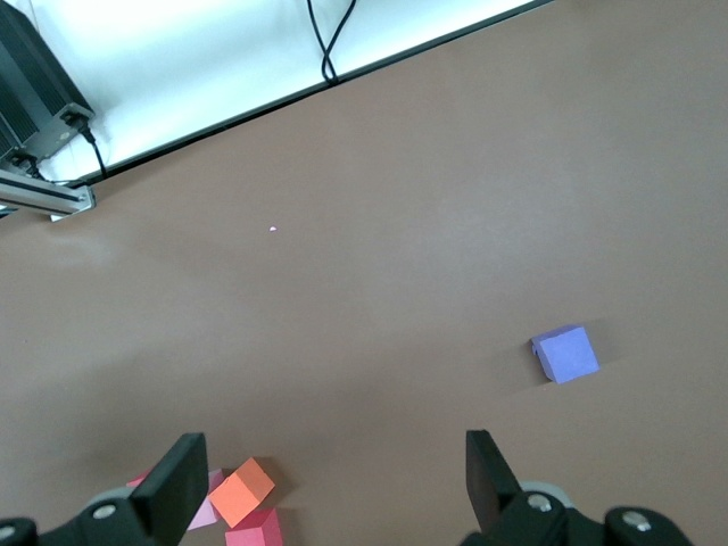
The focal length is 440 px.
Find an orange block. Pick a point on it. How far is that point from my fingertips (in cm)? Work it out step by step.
Where the fingertips would meet: at (337, 435), depth ≈ 16.4 cm
Orange block: at (241, 494), depth ≈ 64.1 cm
Forward = object depth - fingertip depth = 64.1 - 16.4 = 47.7 cm
Right of the fingertips ≈ -17.3 cm
Down from the fingertips ≈ 26.2 cm
Total distance = √(forward² + right² + down²) = √(47.7² + (-17.3)² + 26.2²) = 57.1 cm
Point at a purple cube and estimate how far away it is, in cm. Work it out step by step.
Location: (564, 352)
Edge pixels: (541, 362), (591, 344)
Span in pixels = √((591 - 541)² + (362 - 344)²) = 53 px
Physical span ≈ 6.9 cm
Depth = focal length × physical span / span in pixels = 440 × 6.9 / 53 = 57.3 cm
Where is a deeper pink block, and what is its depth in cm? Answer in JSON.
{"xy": [258, 529], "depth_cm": 64.2}
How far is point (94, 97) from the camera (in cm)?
76.5
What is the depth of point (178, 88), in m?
0.741
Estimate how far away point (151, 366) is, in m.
0.733
